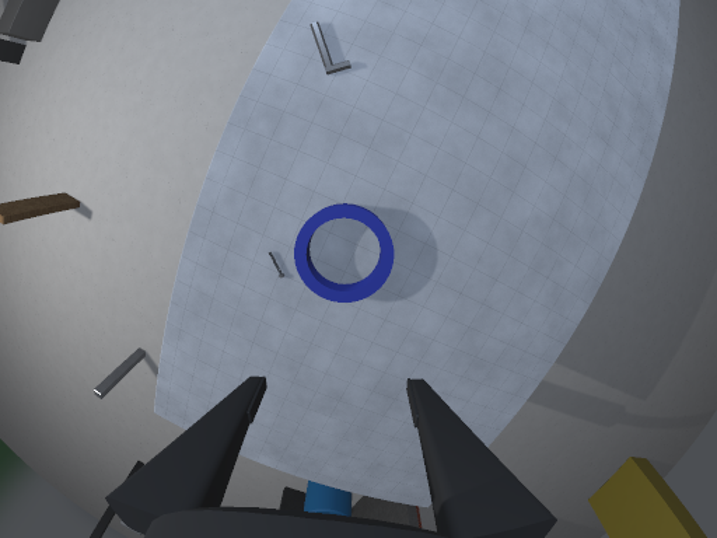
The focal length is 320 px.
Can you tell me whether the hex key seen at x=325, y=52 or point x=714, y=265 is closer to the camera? hex key seen at x=325, y=52
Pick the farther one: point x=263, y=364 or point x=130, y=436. point x=130, y=436
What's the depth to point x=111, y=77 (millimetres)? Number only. 1030
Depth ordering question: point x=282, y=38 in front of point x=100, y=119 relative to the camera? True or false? true
